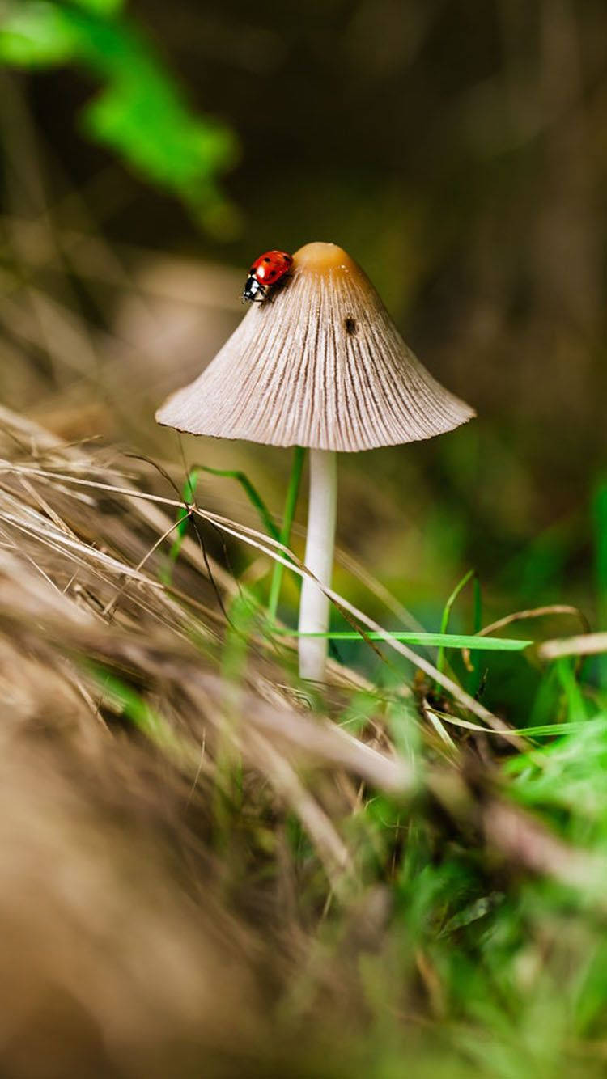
Input: To grasp the green grass blade at (426, 640), what opening width is needed?
Output: 1 mm
Input: I'm about to grab the mushroom at (318, 398). How wide is it?
Output: 32 mm
Input: I'm curious how wide the white stem at (319, 562) is.
Output: 3 mm
Input: how long is the thing, the mushroom at (318, 398)
Output: 45 mm
